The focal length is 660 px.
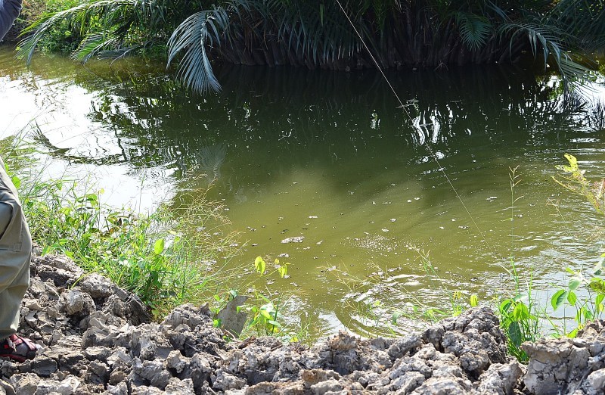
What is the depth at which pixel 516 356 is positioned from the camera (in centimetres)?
223

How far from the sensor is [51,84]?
30.5 ft

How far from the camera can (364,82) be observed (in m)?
8.28

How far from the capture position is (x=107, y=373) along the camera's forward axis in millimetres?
2141

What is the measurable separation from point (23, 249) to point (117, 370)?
503mm

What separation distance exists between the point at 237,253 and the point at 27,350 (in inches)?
75.3

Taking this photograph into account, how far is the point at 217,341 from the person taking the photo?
2.33 metres

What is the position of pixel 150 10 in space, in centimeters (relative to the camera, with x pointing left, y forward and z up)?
(204, 876, 249)

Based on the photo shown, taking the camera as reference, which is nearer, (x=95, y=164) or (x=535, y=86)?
(x=95, y=164)

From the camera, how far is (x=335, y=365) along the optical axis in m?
2.04

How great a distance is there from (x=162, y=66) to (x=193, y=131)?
3.85 metres

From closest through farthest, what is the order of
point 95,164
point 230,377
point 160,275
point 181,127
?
1. point 230,377
2. point 160,275
3. point 95,164
4. point 181,127

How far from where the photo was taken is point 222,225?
449cm

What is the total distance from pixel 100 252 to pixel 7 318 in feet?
4.07

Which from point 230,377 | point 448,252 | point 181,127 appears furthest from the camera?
point 181,127

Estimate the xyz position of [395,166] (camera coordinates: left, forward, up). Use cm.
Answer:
(-77, 538, 26)

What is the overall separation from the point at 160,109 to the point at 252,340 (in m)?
5.87

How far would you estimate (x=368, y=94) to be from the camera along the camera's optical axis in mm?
7754

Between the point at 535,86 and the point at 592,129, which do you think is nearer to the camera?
the point at 592,129

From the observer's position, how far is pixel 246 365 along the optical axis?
2.08 meters

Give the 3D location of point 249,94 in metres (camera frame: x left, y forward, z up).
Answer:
(0.67, 8.23, 1.30)

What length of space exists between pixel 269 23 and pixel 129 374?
7379mm
